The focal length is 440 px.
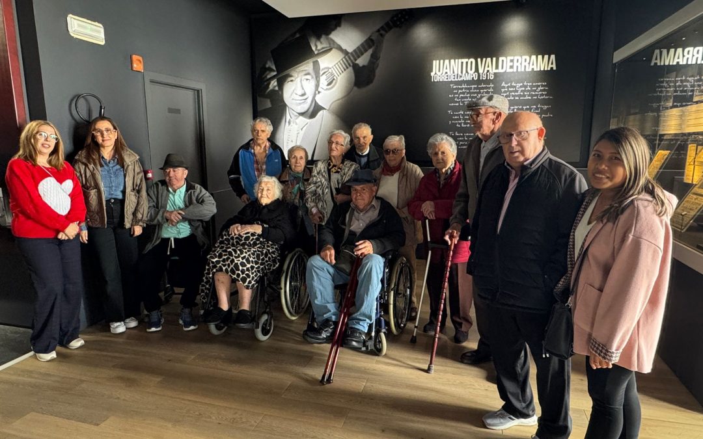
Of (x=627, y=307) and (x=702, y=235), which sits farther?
(x=702, y=235)

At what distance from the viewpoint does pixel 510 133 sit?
1752mm

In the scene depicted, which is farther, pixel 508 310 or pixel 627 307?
pixel 508 310

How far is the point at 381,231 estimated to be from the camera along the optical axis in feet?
9.77

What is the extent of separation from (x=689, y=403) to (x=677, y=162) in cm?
141

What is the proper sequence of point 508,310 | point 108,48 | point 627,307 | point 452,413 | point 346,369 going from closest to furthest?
point 627,307, point 508,310, point 452,413, point 346,369, point 108,48

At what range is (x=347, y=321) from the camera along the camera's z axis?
9.27 feet

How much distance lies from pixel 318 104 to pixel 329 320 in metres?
3.16

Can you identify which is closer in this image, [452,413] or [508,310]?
[508,310]

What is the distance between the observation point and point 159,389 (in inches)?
97.7

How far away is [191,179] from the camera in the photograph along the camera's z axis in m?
4.60

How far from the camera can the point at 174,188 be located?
3.32m

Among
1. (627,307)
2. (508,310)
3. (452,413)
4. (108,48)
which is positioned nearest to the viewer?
(627,307)

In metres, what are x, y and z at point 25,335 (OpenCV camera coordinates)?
(-2.32, 0.83, 3.16)

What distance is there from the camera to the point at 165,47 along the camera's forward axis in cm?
401

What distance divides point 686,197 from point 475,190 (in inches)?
48.7

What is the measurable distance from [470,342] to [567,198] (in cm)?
167

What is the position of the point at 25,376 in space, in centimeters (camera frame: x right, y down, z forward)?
(-192, 92, 262)

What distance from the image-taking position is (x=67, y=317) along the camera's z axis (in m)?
2.92

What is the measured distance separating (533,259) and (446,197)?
4.10 feet

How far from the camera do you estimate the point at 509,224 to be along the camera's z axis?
1769 millimetres

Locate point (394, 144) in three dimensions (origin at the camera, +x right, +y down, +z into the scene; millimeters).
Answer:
(313, -554, 3264)

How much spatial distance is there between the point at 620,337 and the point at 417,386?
1.32 meters
